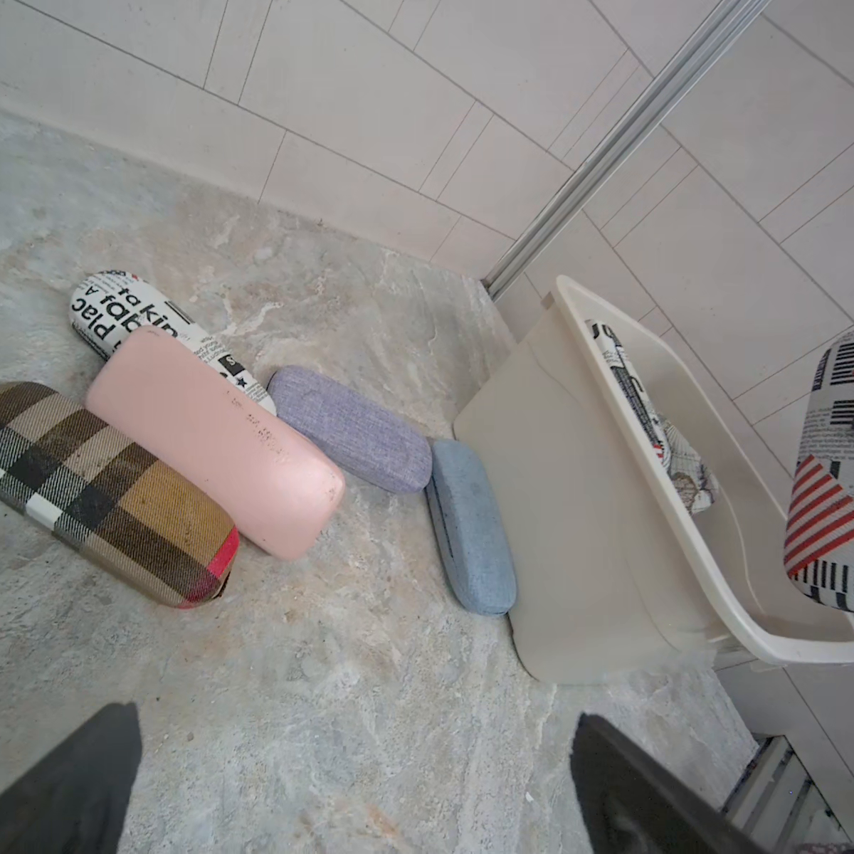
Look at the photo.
**Would the plaid case seen at (x=90, y=490) get closer to the centre if the camera's view shifted right?**
No.

**Would swinging the camera left bring the plaid case seen at (x=90, y=490) closer to the middle of the image?**
Yes.

